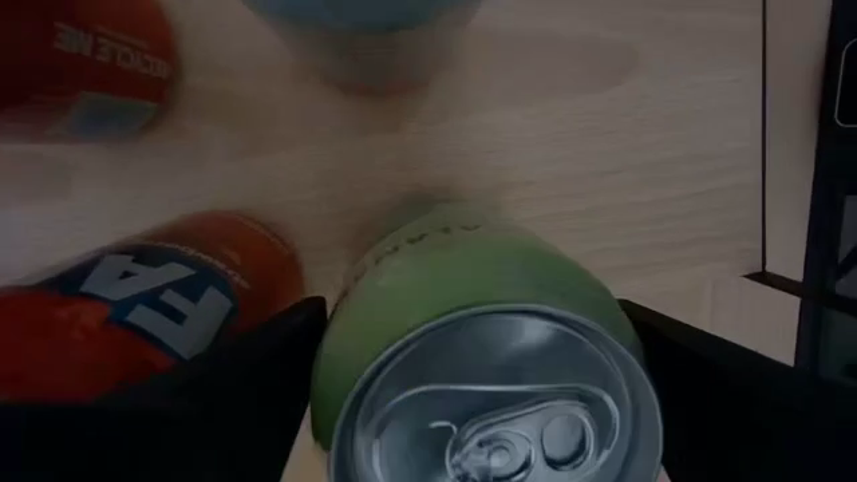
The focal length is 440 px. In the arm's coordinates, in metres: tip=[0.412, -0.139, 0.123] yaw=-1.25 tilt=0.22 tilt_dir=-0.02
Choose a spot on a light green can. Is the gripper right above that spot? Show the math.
Light green can: at (482, 362)
Going straight down, the gripper lands at: (471, 320)
Offset right in the image ~ -0.004 m
Offset up in the image ~ 0.004 m
Image right, in the arm's axes = (cos(yaw), sin(yaw)) = (cos(-1.25), sin(-1.25)) = (0.315, -0.949)
Image up, in the arm's axes = (-sin(yaw), cos(yaw)) = (0.949, 0.315)
Move = offset right * image right + offset up * image up = -0.004 * (0.315, -0.949) + 0.004 * (0.949, 0.315) = (0.003, 0.005) m
Target = tip + move = (0.412, -0.139) + (0.003, 0.005) = (0.415, -0.134) m
Distance to move = sqrt(0.003**2 + 0.005**2) = 0.006 m
Lined up (within 0.02 m)? 0.006 < 0.02, so yes
